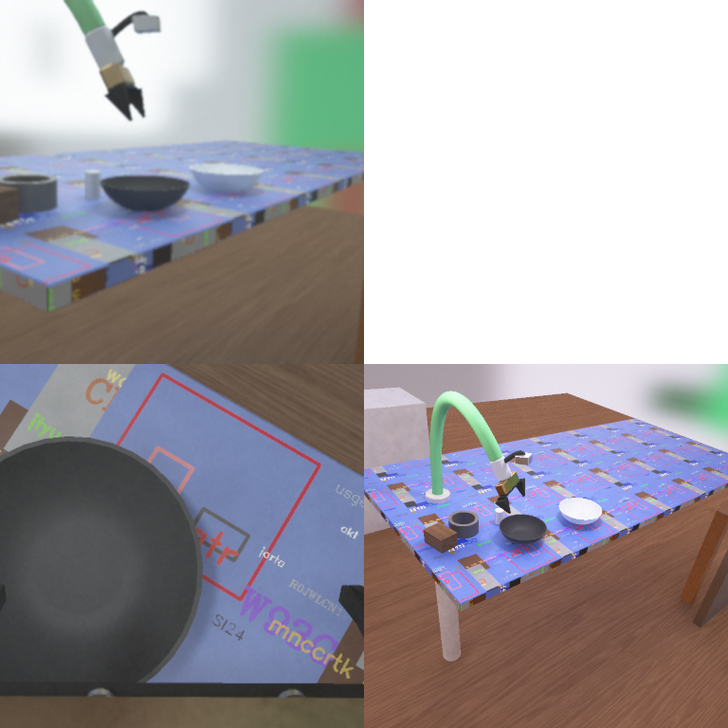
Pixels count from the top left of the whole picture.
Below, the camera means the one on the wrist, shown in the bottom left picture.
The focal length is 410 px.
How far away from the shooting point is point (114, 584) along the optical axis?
27.6 centimetres

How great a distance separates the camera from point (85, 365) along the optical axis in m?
0.283

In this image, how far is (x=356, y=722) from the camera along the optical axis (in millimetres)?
70

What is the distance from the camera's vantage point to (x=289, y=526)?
29.1cm

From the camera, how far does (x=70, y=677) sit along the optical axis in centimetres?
25.1

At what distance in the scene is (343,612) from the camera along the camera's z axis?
292 millimetres

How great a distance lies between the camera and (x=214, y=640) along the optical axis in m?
0.285
